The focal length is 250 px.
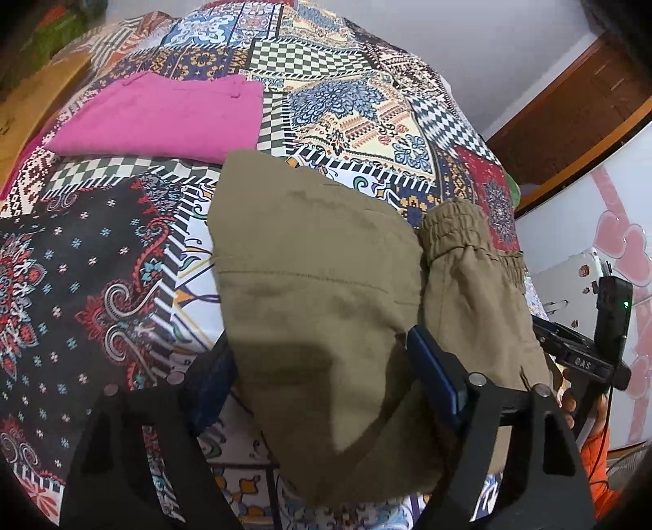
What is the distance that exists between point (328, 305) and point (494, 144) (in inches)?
96.01

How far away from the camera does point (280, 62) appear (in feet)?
1.026

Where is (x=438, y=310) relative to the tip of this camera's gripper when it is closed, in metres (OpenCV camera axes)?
(0.066, -0.007, 0.005)

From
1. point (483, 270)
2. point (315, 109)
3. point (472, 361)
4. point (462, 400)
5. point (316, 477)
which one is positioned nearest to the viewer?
point (462, 400)

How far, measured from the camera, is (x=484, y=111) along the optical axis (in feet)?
5.096

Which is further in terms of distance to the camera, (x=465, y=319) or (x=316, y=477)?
(x=465, y=319)

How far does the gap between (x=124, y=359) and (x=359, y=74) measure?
1.422 feet

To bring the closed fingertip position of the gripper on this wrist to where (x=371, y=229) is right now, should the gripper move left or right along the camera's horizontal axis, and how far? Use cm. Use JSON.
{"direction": "right", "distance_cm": 2.6}

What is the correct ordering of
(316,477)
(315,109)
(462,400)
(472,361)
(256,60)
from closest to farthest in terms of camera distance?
1. (462,400)
2. (316,477)
3. (472,361)
4. (315,109)
5. (256,60)

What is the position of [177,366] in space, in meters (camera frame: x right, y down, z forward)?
(-0.089, 0.062, 0.122)

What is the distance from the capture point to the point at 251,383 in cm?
9.9

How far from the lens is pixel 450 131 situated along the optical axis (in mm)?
336

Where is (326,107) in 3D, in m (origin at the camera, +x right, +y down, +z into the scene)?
(-0.001, -0.166, 0.230)

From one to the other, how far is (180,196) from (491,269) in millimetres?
227

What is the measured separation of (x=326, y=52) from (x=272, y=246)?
17.80 inches

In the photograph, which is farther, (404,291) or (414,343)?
(404,291)

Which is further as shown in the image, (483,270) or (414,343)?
(483,270)

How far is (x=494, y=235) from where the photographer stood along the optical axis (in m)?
0.300

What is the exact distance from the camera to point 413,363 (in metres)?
0.097

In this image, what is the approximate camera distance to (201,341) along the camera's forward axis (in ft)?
0.437

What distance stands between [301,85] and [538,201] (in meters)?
1.346

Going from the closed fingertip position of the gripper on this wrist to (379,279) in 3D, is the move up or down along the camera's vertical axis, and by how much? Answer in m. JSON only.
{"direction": "up", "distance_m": 0.026}

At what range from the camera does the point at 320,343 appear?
0.101m

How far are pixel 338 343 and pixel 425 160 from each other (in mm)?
228

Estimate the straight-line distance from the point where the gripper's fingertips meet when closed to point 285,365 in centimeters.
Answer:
3.7

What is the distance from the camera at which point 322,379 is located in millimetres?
98

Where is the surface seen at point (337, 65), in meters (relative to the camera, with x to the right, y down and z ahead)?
(0.019, -0.350, 0.343)
